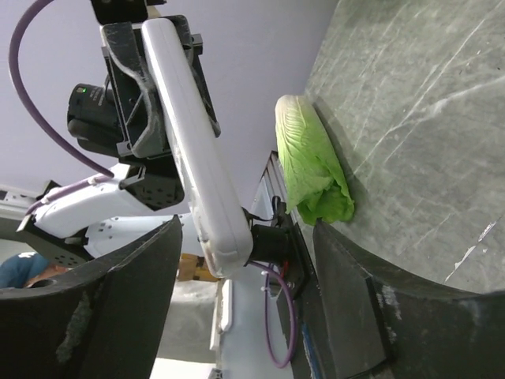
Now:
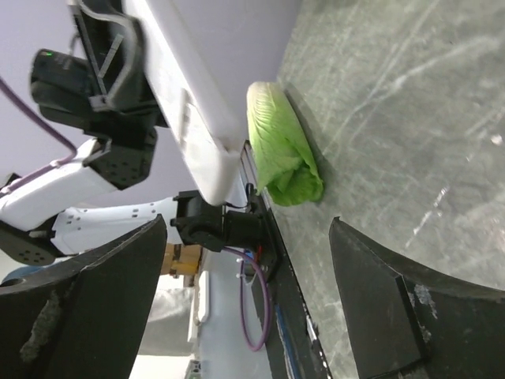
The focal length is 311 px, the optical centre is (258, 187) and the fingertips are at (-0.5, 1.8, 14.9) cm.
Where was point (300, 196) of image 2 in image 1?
[329, 215]
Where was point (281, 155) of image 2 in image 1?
[312, 175]
